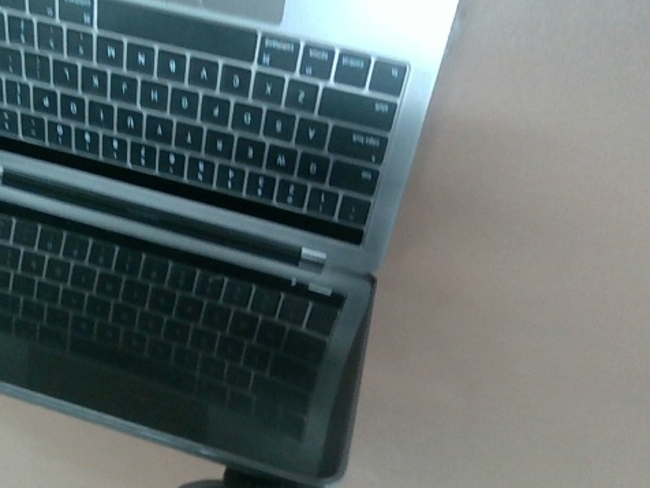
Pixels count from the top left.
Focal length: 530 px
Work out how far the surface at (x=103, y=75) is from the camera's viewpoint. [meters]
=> Its depth is about 0.300 meters.
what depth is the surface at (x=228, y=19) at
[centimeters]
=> 27.8 centimeters or so.
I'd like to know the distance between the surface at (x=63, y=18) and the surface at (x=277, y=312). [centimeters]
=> Around 20.7 centimeters, point to point.
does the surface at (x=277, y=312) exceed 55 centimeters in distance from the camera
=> no
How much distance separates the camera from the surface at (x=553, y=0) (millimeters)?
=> Close to 262 millimeters.
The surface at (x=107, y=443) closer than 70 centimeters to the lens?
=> yes
